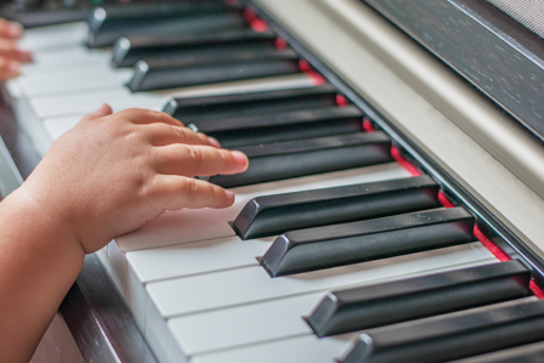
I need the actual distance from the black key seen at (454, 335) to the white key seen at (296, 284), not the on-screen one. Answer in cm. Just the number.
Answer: 6.5
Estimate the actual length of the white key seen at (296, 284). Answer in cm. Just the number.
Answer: 13.9
